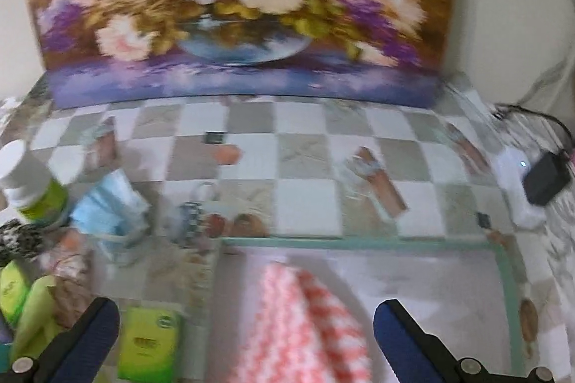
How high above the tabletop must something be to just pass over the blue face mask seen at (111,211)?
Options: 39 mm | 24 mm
39 mm

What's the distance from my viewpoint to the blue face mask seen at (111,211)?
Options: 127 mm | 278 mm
278 mm

